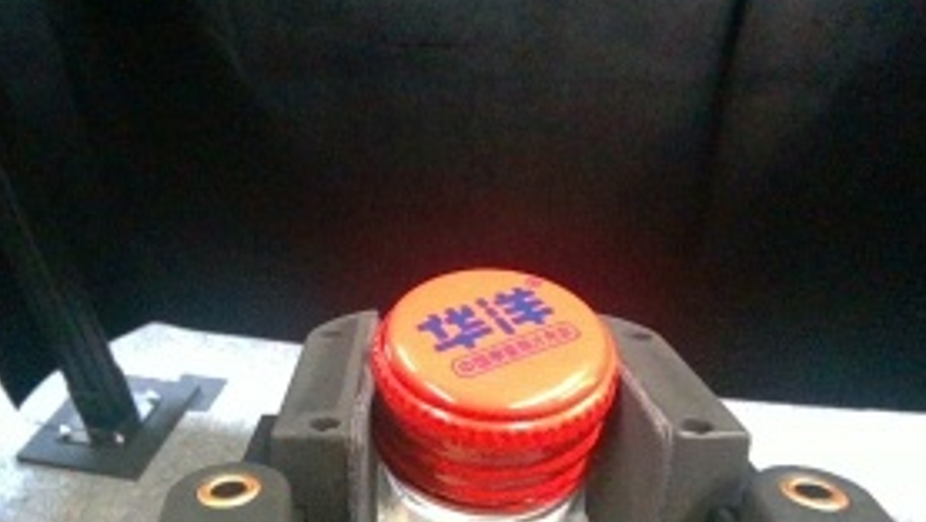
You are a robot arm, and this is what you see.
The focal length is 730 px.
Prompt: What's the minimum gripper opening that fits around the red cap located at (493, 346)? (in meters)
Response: I'd put it at 0.03 m.

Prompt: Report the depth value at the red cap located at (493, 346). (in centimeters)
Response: Depth: 9 cm.

